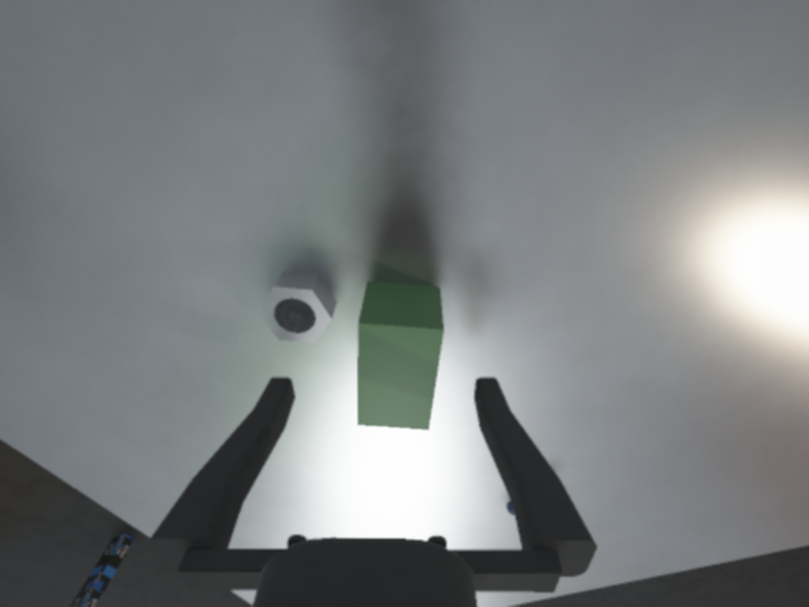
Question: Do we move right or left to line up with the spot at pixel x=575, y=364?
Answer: From what I can see, right.

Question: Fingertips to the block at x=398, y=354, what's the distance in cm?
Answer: approx 2.6 cm

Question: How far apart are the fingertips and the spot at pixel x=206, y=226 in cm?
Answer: 9.5 cm, roughly.

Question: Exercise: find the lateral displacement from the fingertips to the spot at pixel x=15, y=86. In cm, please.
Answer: It comes to 12.0 cm to the left.

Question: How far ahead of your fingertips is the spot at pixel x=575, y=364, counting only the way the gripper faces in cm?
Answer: The spot at pixel x=575, y=364: 2.1 cm.

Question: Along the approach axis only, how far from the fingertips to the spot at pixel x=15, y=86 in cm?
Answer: 2.6 cm or so.

